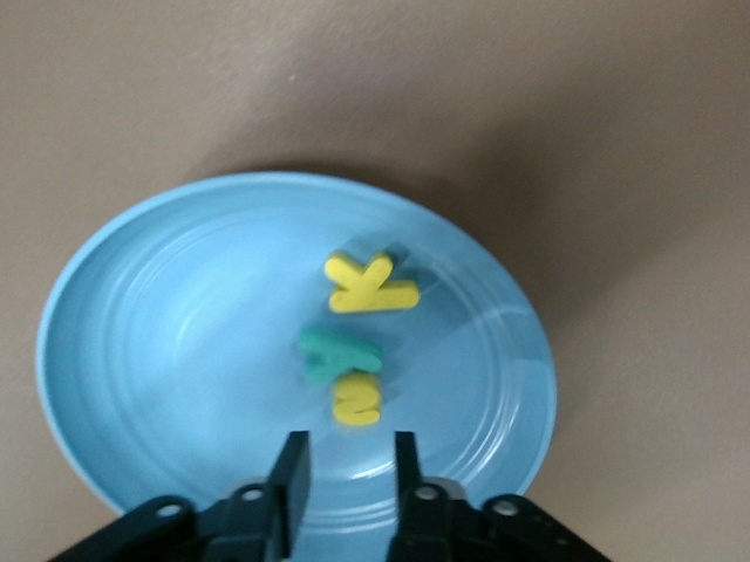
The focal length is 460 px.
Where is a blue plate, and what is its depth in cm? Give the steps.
Position in the image: (142, 351)
Edge pixels: (50, 294), (549, 436)
Apparent size = √((549 - 50)² + (436 - 294)²) = 519 px
True size ≈ 18.9 cm
Depth = focal length × true size / apparent size = 460 × 18.9 / 519 = 16.8 cm
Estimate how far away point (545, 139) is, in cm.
15.6
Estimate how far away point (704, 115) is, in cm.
15.2
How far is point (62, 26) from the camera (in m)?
0.14
